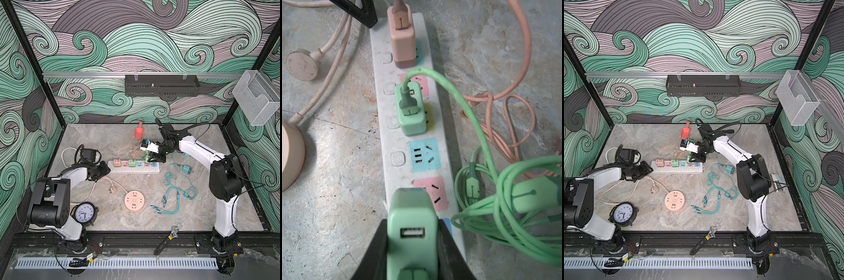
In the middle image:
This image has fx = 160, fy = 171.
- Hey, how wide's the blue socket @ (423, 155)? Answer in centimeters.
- 3.3 centimeters
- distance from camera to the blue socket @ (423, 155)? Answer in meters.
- 0.183 meters
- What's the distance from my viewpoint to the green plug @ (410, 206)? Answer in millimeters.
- 80 millimeters
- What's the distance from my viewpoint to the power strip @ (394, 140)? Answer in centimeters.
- 18.7 centimeters
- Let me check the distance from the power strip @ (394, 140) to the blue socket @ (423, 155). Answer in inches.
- 1.5 inches
